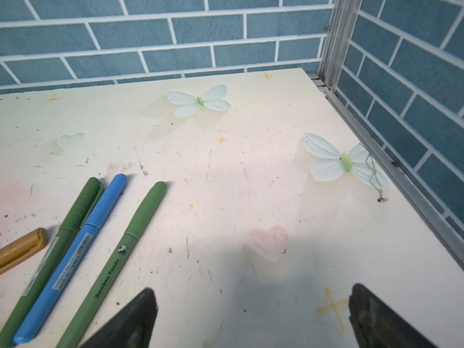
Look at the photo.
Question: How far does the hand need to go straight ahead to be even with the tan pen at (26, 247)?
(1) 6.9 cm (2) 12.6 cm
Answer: 1

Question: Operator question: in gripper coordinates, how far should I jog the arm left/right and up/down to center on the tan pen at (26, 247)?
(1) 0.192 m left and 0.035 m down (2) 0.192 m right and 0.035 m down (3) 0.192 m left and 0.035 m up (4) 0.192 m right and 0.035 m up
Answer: 1

